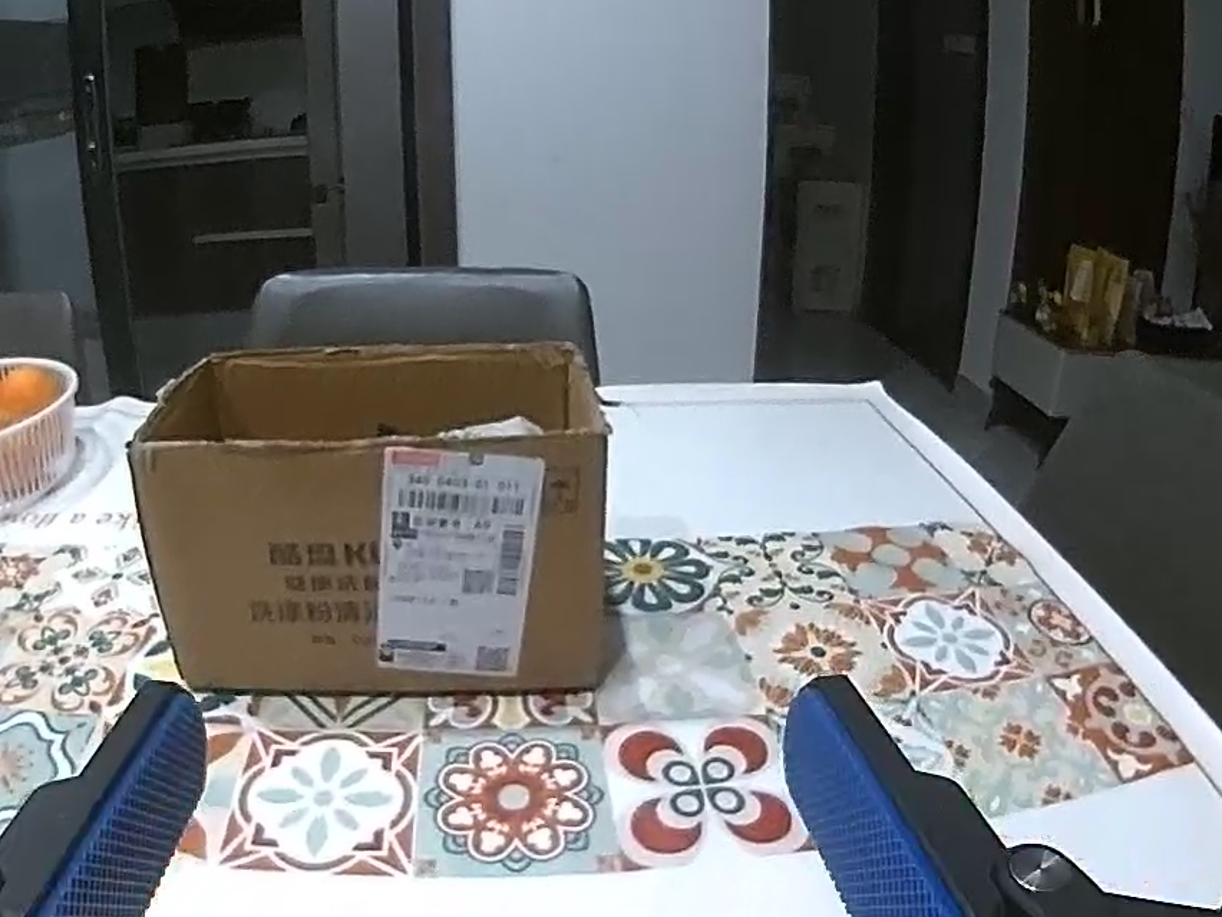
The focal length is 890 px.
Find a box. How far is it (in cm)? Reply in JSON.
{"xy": [267, 464], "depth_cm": 40.3}
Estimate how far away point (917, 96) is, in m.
2.94
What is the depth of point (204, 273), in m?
3.50
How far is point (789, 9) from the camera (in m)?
3.25
